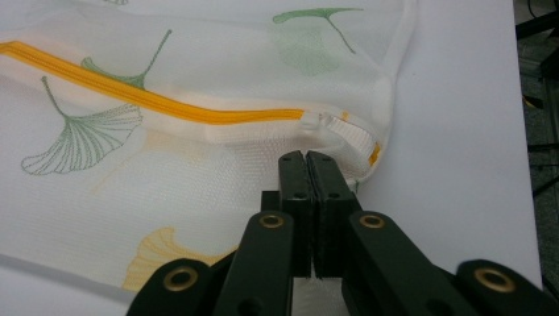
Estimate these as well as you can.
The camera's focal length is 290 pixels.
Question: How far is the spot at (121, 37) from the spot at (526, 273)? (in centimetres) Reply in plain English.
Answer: Taking depth into account, the spot at (121, 37) and the spot at (526, 273) are 22.8 centimetres apart.

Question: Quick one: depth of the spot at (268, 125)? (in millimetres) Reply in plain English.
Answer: Relative to the camera, the spot at (268, 125) sits at a depth of 126 millimetres.

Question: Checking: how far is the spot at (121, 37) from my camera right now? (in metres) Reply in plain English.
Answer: The estimated depth of the spot at (121, 37) from the camera is 0.165 metres.

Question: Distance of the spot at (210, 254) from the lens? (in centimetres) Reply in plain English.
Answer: Measured from the camera, the spot at (210, 254) is 9.6 centimetres away.

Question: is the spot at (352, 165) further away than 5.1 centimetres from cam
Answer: yes

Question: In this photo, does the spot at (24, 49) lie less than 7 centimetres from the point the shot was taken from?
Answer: no

